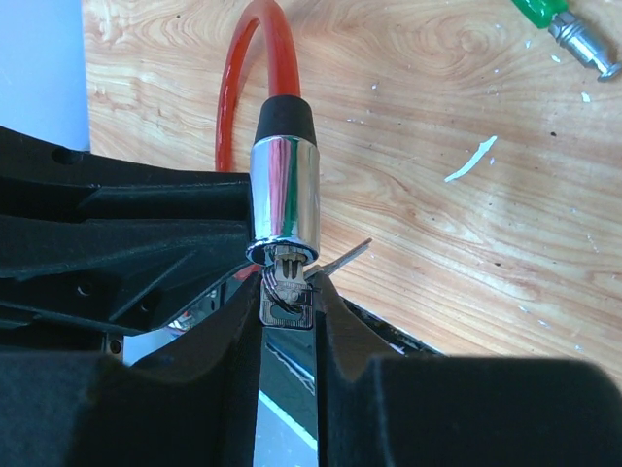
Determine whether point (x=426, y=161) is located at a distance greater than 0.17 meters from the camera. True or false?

True.

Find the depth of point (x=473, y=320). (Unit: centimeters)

About 22.4 centimeters from the camera.

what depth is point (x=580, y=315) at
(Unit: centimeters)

Its depth is about 18.7 centimeters.

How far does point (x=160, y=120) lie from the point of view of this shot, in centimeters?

I'd estimate 43.3 centimeters.

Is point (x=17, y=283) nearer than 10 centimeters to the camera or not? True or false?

False.

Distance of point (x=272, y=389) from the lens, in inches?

It's roughly 14.3 inches from the lens.

